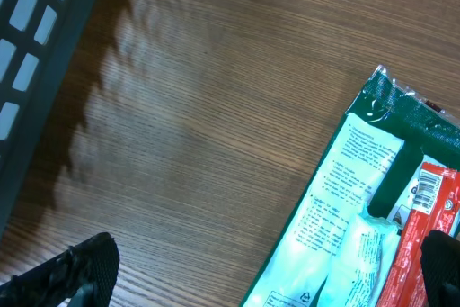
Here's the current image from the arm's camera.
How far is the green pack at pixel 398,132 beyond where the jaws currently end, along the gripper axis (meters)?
Estimated 0.159 m.
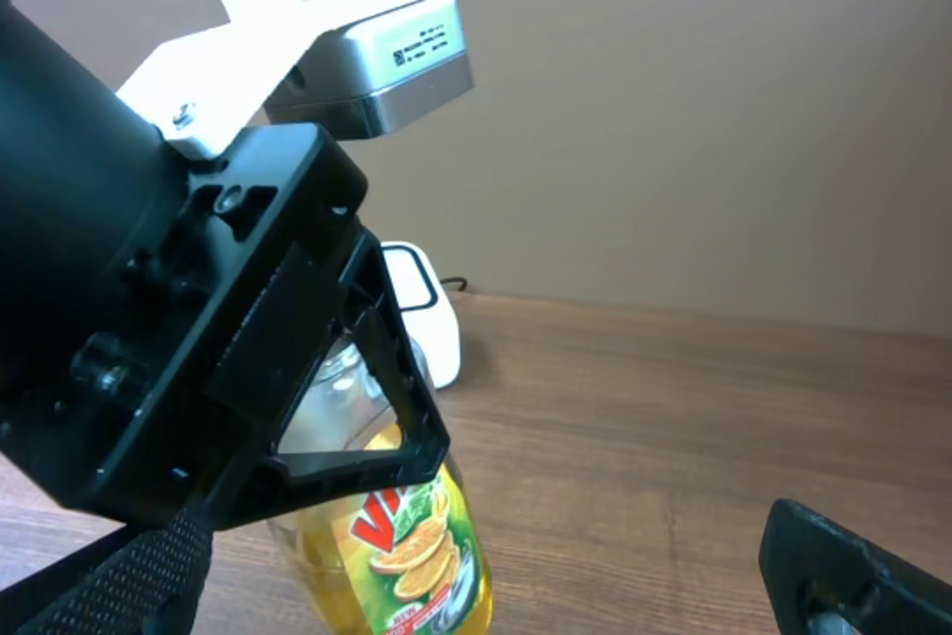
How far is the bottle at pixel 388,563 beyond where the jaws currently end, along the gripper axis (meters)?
Estimated 0.050 m.
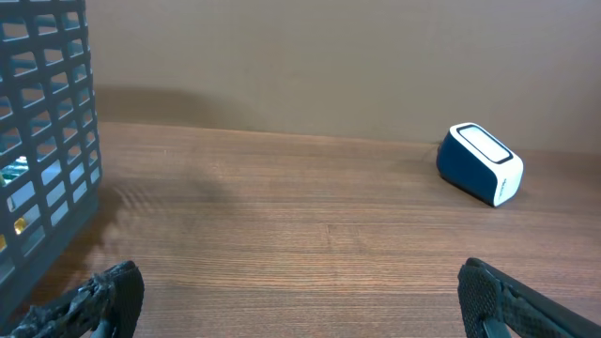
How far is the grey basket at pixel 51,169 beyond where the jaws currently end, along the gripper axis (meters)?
Estimated 0.169 m.
